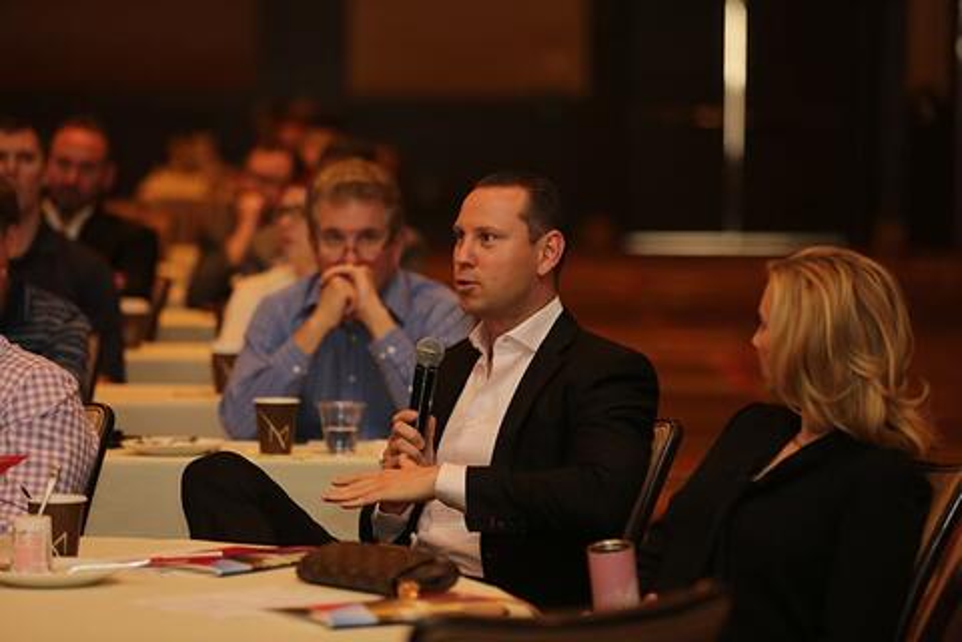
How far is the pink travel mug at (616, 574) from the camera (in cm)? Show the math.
Edge pixels: (614, 538), (614, 610)
True size ≈ 10.4 cm
Size in pixels = 610 - 538 = 72 px
Focal length ≈ 3910 px
Depth = focal length * true size / size in pixels = 3910 * 10.4 / 72 = 564.8 cm
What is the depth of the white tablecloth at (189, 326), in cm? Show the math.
Edge pixels: (159, 324), (216, 324)
True size ≈ 22.5 cm
Size in pixels = 216 - 159 = 57 px
Depth = focal length * true size / size in pixels = 3910 * 22.5 / 57 = 1543.4 cm
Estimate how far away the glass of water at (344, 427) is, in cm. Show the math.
Edge pixels: (342, 400), (342, 454)
True size ≈ 12.6 cm
Size in pixels = 454 - 400 = 54 px
Depth = focal length * true size / size in pixels = 3910 * 12.6 / 54 = 912.3 cm
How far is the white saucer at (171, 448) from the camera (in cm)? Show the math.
Edge pixels: (121, 446), (222, 446)
True size ≈ 23.7 cm
Size in pixels = 222 - 121 = 101 px
Depth = focal length * true size / size in pixels = 3910 * 23.7 / 101 = 917.5 cm
